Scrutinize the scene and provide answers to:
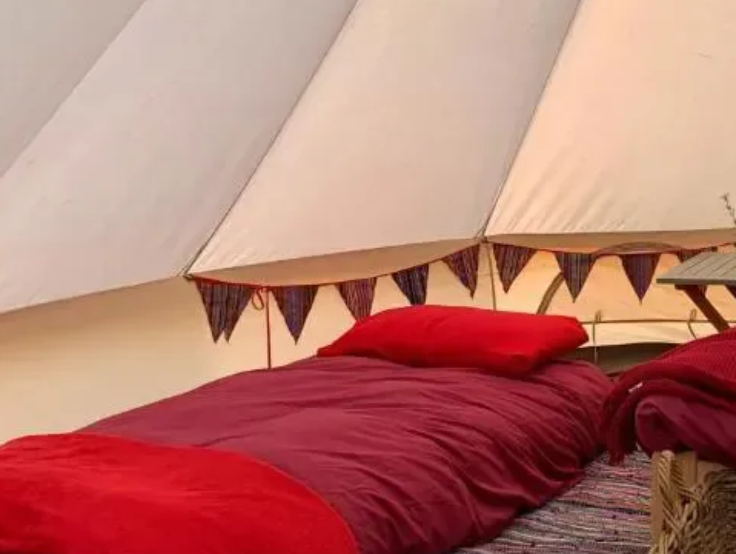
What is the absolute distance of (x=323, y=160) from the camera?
3625 mm

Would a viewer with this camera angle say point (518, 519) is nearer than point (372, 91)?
Yes

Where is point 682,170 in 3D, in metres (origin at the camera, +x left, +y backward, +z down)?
(-1.07, -4.05, -0.36)

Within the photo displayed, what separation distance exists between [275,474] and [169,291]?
4.26ft

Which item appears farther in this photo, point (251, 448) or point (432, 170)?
point (432, 170)

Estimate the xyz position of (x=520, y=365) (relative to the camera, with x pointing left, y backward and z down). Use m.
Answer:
(-0.40, -3.15, 0.23)

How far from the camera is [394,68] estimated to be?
3.55m

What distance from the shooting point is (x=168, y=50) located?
2.99m

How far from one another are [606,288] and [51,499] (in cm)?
261

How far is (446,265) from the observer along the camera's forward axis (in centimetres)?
419

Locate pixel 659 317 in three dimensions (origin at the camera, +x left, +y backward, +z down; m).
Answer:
(-1.07, -4.36, 0.15)

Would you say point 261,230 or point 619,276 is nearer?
point 261,230

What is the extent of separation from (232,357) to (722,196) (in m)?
1.73

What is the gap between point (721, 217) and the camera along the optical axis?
13.6 feet

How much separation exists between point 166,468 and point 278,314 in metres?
1.41

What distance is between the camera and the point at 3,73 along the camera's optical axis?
2492 millimetres

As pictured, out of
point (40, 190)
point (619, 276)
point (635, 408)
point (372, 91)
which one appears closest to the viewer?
point (635, 408)

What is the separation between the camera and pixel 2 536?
6.96 ft

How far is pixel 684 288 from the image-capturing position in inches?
144

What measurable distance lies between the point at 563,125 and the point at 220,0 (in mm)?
1459

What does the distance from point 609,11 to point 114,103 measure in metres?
1.65

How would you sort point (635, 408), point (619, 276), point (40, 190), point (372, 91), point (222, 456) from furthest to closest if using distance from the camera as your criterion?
point (619, 276), point (372, 91), point (40, 190), point (222, 456), point (635, 408)

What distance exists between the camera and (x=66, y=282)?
3172mm
